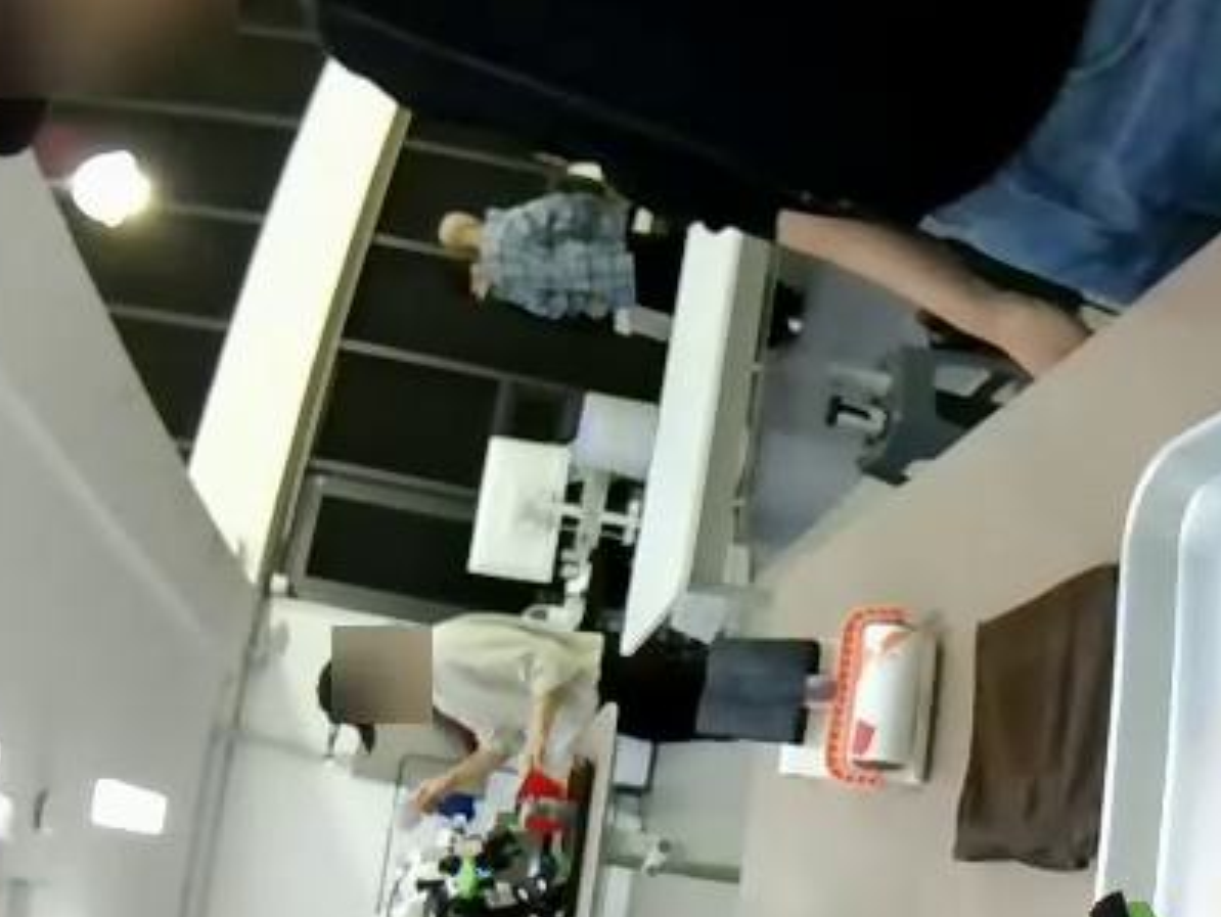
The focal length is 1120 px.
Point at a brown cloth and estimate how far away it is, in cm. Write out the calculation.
Pixel: (1029, 805)
Edges: (1024, 863), (1053, 589)
Apparent span = sqrt((1053 - 1024)^2 + (863 - 589)^2) = 276 px
Real span ≈ 16.5 cm
Depth = focal length * real span / apparent span = 1120 * 16.5 / 276 = 67.0 cm
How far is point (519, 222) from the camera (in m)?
4.381
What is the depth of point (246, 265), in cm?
524.5
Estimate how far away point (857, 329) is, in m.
3.360
